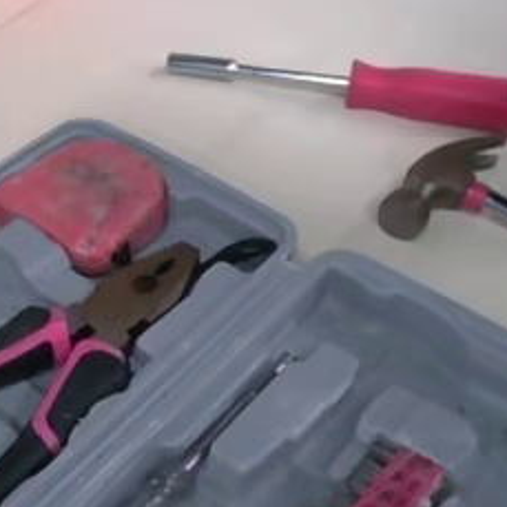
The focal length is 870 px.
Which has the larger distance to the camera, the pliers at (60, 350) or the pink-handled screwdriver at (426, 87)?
The pink-handled screwdriver.
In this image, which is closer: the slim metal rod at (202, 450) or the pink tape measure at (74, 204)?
The slim metal rod.
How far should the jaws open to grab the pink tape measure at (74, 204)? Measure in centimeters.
6.1 cm.
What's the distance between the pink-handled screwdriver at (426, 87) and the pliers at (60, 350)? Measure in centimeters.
22.0 cm.
